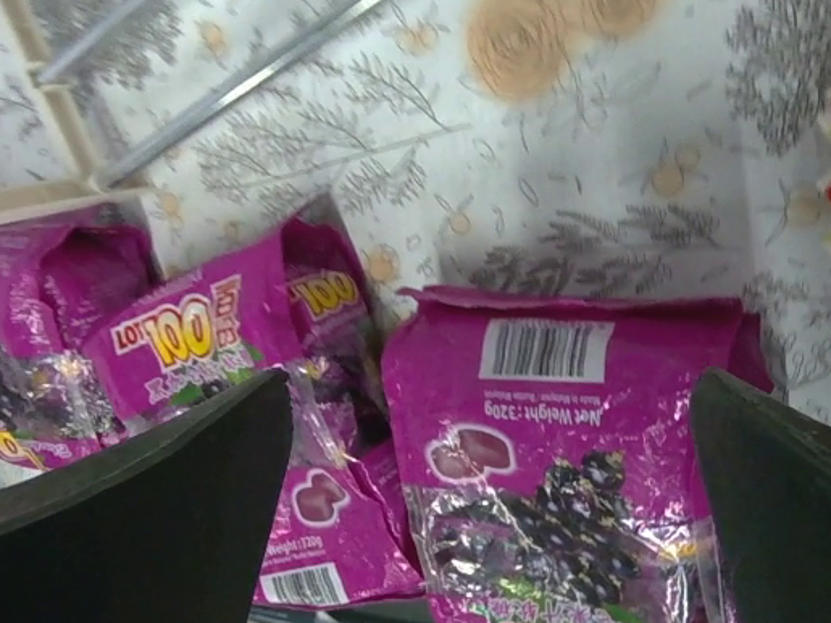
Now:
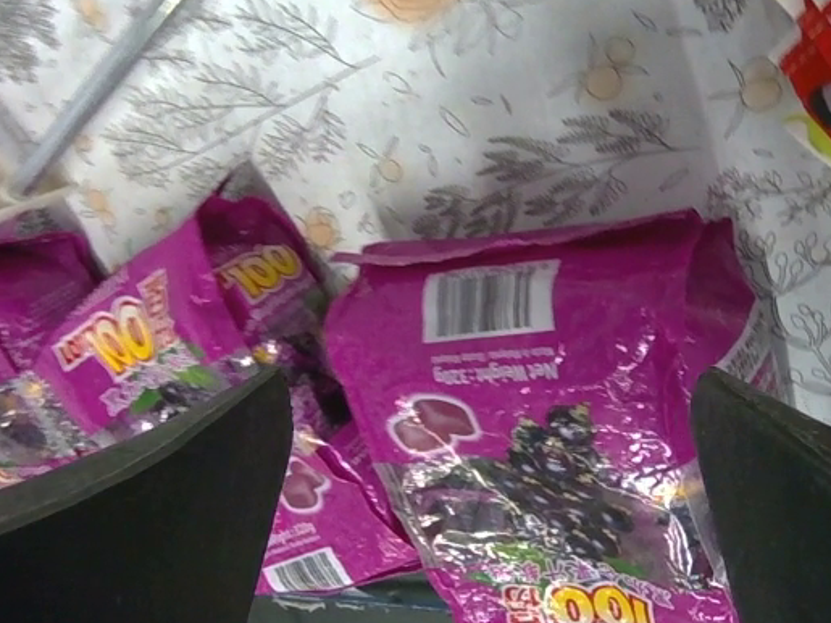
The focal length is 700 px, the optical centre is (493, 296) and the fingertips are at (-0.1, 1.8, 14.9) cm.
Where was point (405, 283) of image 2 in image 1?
[467, 323]
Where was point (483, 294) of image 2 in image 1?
[541, 342]
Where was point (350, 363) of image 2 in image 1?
[402, 388]
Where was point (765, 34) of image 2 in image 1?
[814, 165]
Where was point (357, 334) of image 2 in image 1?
[414, 362]
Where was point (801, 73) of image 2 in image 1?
out of view
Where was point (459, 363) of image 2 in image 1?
[509, 401]
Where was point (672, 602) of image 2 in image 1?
out of view
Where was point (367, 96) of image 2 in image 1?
[453, 155]
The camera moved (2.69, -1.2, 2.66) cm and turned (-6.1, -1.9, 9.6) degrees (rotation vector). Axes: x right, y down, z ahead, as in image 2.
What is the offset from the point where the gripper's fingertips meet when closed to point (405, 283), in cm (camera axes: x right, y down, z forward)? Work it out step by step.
In image 1: (467, 323)
Lens distortion: small
Corrected for the turn = (467, 323) rotated by (6.1, 1.9, -9.6) degrees = (489, 251)
Parallax in x = 489 − 405 = 84 px
Pixels from centre = 489 − 493 = -4 px
Depth = (focal length × move right − pixels from centre × move ahead) / parallax = (700 × 2.69 − (-4) × 2.66) / 84 = (1883 − (-10.64)) / 84 = 1893.64 / 84 = 22.5 cm
Right of the camera = (x − centre x) × depth / focal length = (405 − 493) × 22.5 / 700 = -2.8 cm
Down from the camera = (y − centre y) × depth / focal length = (283 − 296) × 22.5 / 700 = -0.4 cm
From the fingertips = (right, down, depth) − fingertips = (-2.8, -0.4, 22.5) − (-0.1, 1.8, 14.9) = (-2.7, -2.2, 7.6) cm
Between the fingers? no
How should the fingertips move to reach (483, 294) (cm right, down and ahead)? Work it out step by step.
In image 1: (541, 342)
Lens distortion: small
Corrected for the turn = (541, 342) rotated by (6.1, 1.9, -9.6) degrees = (565, 257)
Parallax in x = 565 − 483 = 82 px
Pixels from centre = 565 − 493 = 72 px
Depth = (focal length × move right − pixels from centre × move ahead) / parallax = (700 × 2.69 − 72 × 2.66) / 82 = (1883 − 191.52) / 82 = 1691.48 / 82 = 20.6 cm
Right of the camera = (x − centre x) × depth / focal length = (483 − 493) × 20.6 / 700 = -0.3 cm
Down from the camera = (y − centre y) × depth / focal length = (294 − 296) × 20.6 / 700 = -0.1 cm
From the fingertips = (right, down, depth) − fingertips = (-0.3, -0.1, 20.6) − (-0.1, 1.8, 14.9) = (-0.2, -1.9, 5.7) cm
Between the fingers? no
